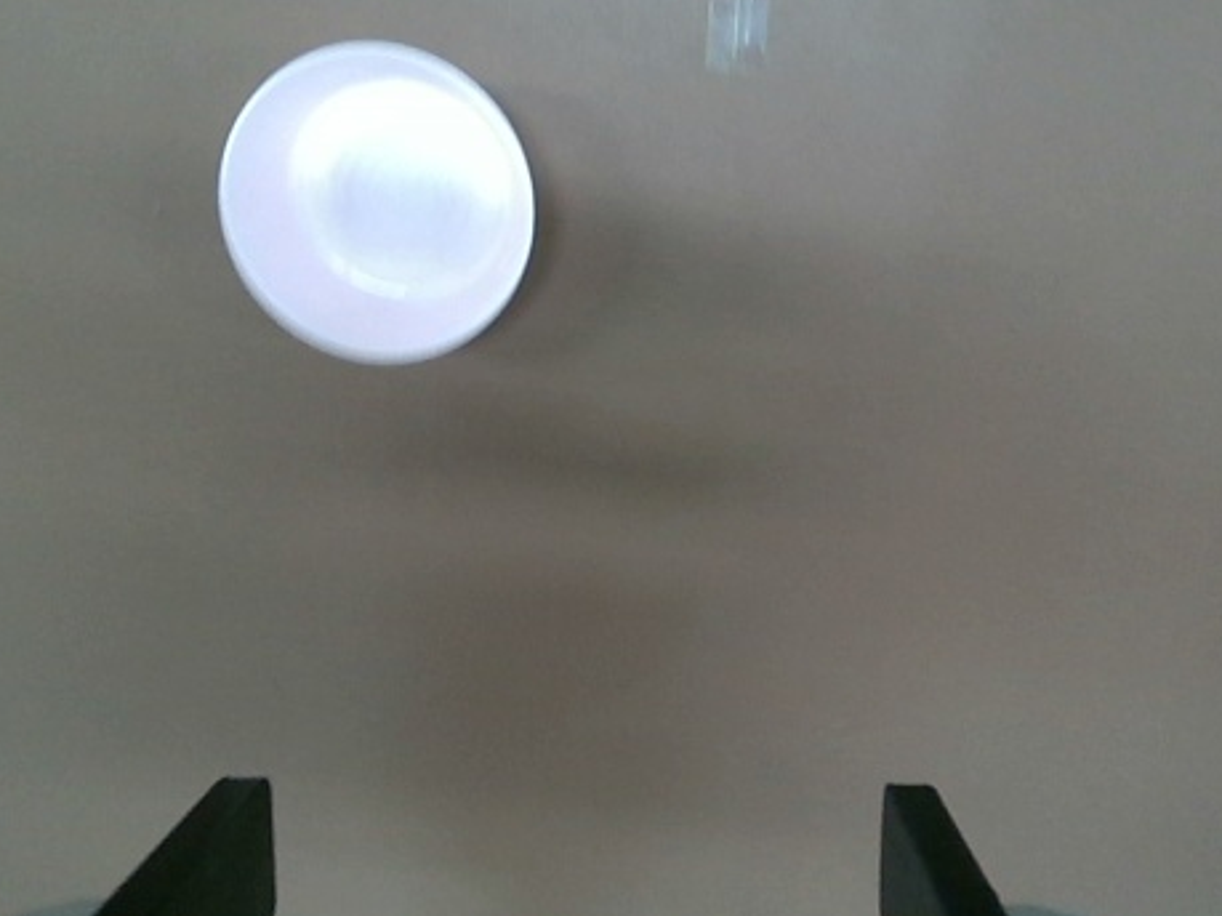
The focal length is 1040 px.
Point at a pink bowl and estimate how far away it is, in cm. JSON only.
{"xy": [376, 203], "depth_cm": 43.2}
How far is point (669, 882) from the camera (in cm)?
55.7
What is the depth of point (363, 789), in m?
0.532
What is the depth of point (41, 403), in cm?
46.0
